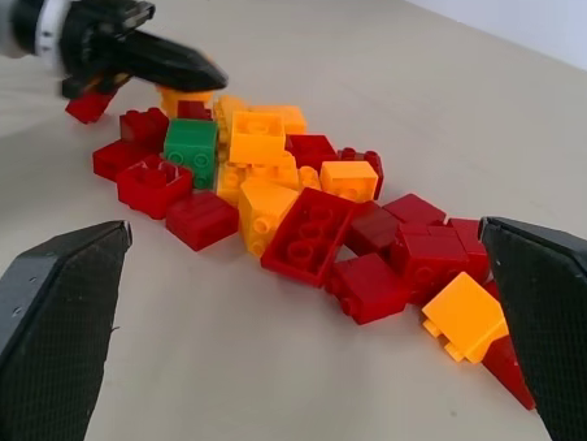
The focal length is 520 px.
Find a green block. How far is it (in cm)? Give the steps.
Location: (191, 141)
Edge pixels: (163, 151), (215, 155)
Size in pixels = √((215 − 163)² + (155 − 151)²) = 52 px
Real size ≈ 3.1 cm
Distance = focal length × real size / size in pixels = 520 × 3.1 / 52 = 31.0 cm
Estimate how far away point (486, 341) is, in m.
0.232
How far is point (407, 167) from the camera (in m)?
0.387
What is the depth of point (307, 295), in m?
0.261
